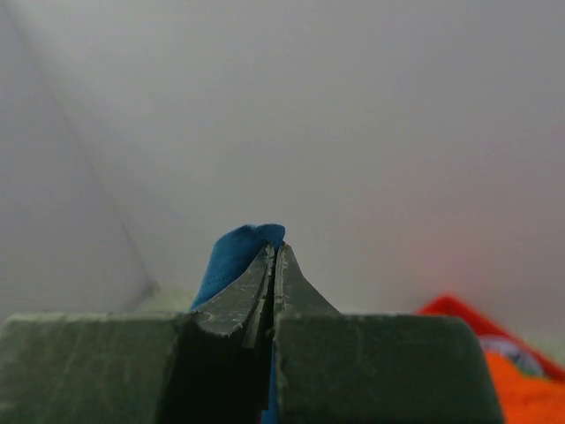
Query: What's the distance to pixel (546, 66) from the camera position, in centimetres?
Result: 46.7
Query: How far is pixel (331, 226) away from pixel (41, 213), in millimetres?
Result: 674
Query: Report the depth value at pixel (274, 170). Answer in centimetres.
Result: 71.7
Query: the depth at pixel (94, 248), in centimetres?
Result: 93.2
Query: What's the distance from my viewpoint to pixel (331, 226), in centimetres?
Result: 73.8
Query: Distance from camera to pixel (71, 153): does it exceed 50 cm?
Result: yes
